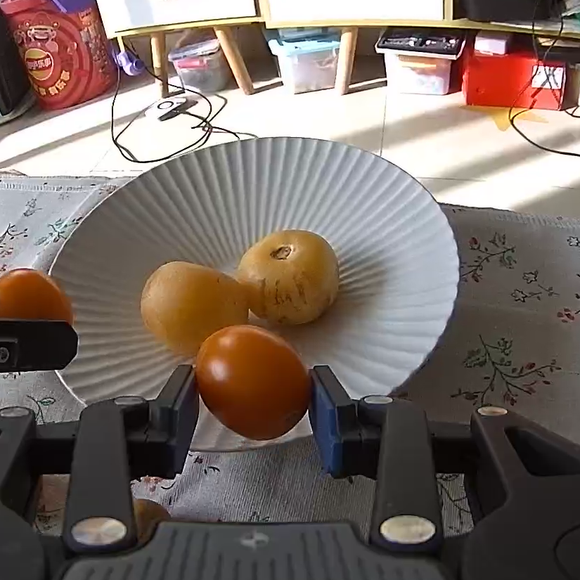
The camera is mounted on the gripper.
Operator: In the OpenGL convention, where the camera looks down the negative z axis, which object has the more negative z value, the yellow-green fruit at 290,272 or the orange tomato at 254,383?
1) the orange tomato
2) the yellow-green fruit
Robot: 2
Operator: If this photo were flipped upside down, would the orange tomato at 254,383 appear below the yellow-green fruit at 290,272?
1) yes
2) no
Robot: 2
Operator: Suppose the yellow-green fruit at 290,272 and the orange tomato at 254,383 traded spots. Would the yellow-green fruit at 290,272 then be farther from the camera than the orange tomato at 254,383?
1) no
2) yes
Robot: 1
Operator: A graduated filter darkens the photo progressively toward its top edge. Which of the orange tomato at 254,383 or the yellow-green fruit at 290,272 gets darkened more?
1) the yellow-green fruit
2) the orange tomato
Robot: 1
